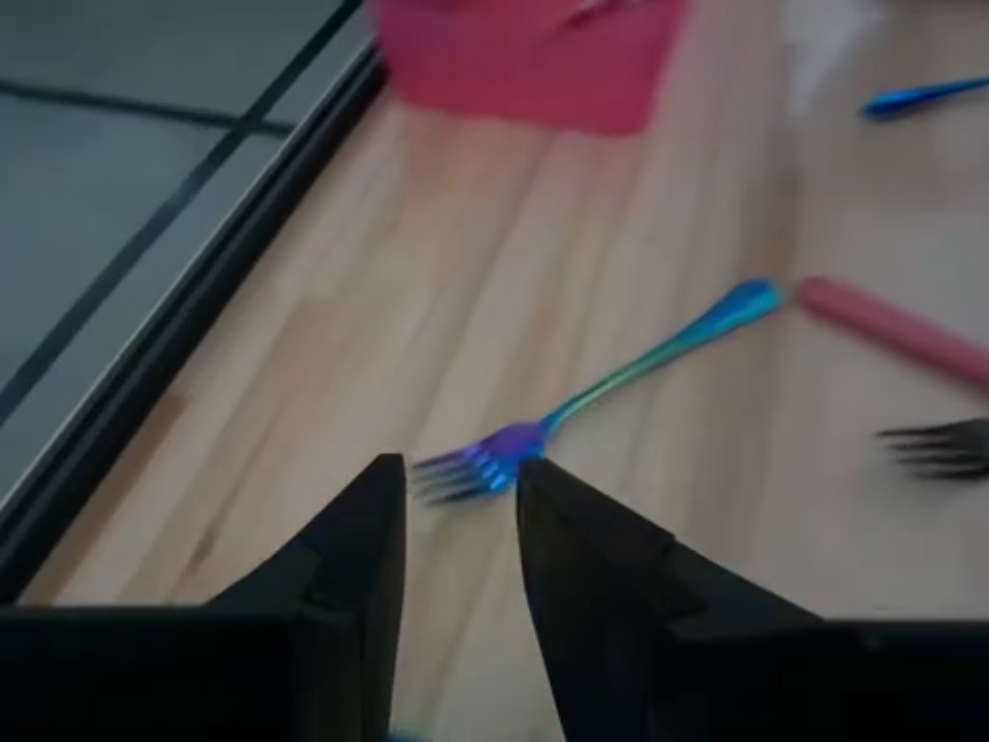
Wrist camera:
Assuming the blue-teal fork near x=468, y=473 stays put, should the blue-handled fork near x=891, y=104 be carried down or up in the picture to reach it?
down
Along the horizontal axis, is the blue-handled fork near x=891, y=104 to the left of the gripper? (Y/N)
N
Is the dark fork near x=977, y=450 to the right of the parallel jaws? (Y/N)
Y
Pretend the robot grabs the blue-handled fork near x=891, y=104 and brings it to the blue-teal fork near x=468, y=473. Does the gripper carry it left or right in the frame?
left
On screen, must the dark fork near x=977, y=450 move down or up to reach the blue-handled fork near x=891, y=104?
up
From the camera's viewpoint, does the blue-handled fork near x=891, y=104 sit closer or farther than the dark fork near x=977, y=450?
farther
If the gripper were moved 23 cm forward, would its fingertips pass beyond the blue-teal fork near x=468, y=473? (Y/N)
Y
